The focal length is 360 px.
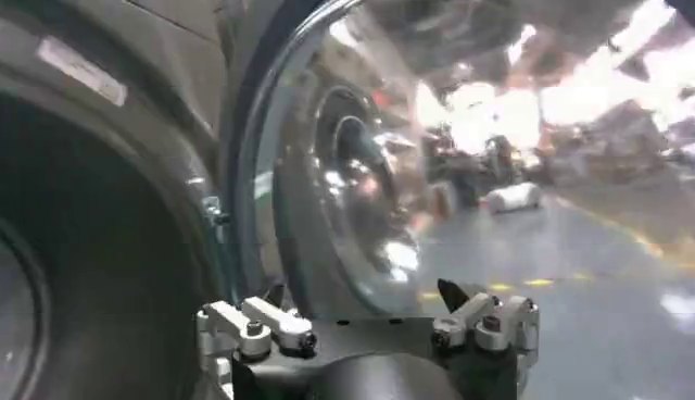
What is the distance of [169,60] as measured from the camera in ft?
1.398

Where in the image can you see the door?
(337, 163)

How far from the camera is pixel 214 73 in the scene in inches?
19.93
